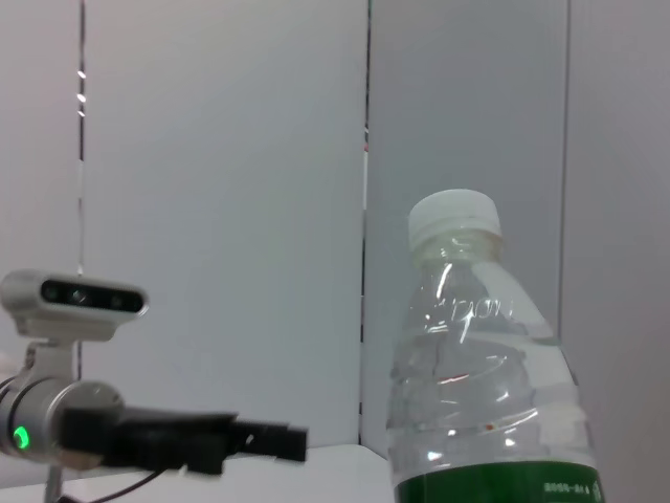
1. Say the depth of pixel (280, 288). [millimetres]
It's 932 millimetres away.
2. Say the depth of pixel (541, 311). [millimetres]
It's 649 millimetres away.
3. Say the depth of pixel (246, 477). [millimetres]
It's 834 millimetres away.
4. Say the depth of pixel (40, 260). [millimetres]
It's 794 millimetres away.
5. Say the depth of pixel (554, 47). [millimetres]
It's 633 millimetres away.
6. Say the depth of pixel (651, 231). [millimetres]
It's 534 millimetres away.
